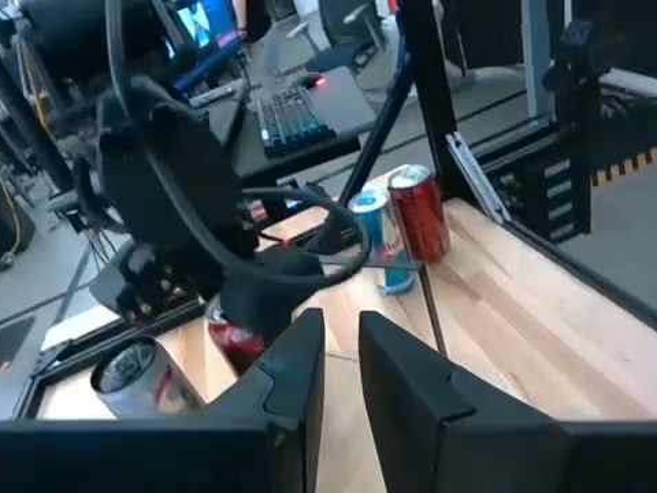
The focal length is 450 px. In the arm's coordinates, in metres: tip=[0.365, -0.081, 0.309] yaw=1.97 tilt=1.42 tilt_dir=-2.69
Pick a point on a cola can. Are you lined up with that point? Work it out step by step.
Cola can: pixel (240, 344)
Spot straight below the gripper: below the picture
Error right in the picture ≈ -0.109 m
Error up in the picture ≈ 0.176 m
Picture right, in the arm's axes = (cos(yaw), sin(yaw)) = (cos(1.97), sin(1.97)) = (-0.389, 0.921)
Picture up, in the arm's axes = (-sin(yaw), cos(yaw)) = (-0.921, -0.389)
Move = error right × picture right + error up × picture up = -0.109 × (-0.389, 0.921) + 0.176 × (-0.921, -0.389) = (-0.120, -0.169) m
Target = tip + move = (0.365, -0.081) + (-0.120, -0.169) = (0.245, -0.250) m
Distance to move = √((-0.120)² + (-0.169)²) = 0.207 m
Lined up (within 0.02 m)? 0.207 ≥ 0.02, so no
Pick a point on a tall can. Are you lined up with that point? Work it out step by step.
Tall can: pixel (143, 389)
Spot straight below the gripper: below the picture
Error right in the picture ≈ -0.173 m
Error up in the picture ≈ 0.138 m
Picture right, in the arm's axes = (cos(yaw), sin(yaw)) = (cos(1.97), sin(1.97)) = (-0.389, 0.921)
Picture up, in the arm's axes = (-sin(yaw), cos(yaw)) = (-0.921, -0.389)
Move = error right × picture right + error up × picture up = -0.173 × (-0.389, 0.921) + 0.138 × (-0.921, -0.389) = (-0.060, -0.213) m
Target = tip + move = (0.365, -0.081) + (-0.060, -0.213) = (0.305, -0.294) m
Distance to move = √((-0.060)² + (-0.213)²) = 0.221 m
Lined up (within 0.02 m)? 0.221 ≥ 0.02, so no
